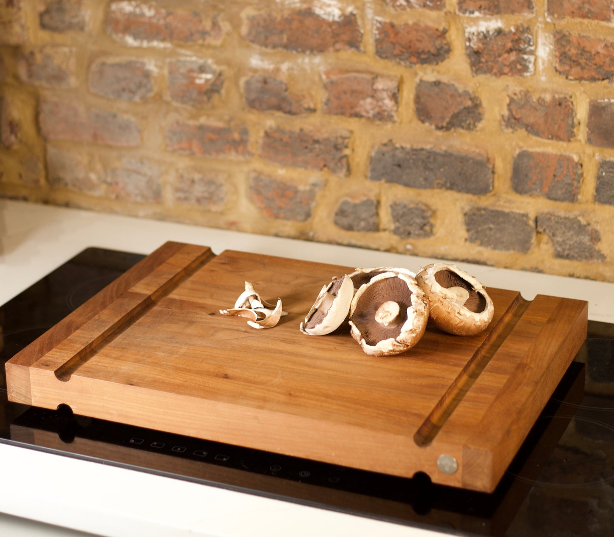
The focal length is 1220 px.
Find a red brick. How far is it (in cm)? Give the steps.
Position in the image: (430, 168)
Opposite edges: (370, 161), (492, 177)
Size in the image = √((492 − 370)² + (177 − 161)²) = 123 px
Actual size ≈ 19.1 cm
Depth = focal length × actual size ÷ size in the image = 1220 × 19.1 ÷ 123 = 189.4 cm
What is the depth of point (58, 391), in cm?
147.9
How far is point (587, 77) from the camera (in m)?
1.75
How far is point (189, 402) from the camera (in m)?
1.41
